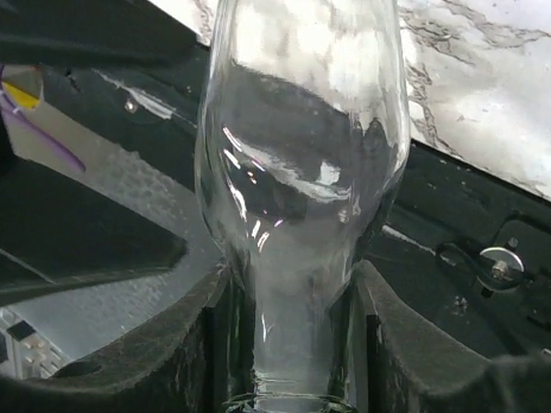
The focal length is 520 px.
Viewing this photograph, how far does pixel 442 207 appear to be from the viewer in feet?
1.044

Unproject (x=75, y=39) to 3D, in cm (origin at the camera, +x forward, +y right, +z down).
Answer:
(10.7, -4.0, -3.4)

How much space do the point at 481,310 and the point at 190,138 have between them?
0.261 m

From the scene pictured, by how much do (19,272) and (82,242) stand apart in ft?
0.068

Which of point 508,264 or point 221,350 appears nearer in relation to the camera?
point 221,350

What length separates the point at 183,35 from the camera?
11.5 cm

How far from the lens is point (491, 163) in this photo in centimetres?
28.9

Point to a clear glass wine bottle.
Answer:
(304, 127)

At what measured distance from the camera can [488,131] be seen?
11.19 inches

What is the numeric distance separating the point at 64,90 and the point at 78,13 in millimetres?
444

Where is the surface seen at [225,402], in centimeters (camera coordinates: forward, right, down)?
(11.5, -1.1, 4.3)

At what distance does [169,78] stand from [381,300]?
0.362 m

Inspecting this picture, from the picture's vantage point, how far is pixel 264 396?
12.3 centimetres

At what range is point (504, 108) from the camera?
275 mm

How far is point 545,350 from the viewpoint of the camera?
302 mm

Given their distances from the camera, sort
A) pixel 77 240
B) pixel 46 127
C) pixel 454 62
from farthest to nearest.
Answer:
pixel 46 127 > pixel 454 62 > pixel 77 240

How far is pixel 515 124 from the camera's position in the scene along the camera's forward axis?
0.274 meters

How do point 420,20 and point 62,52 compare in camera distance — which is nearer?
point 62,52
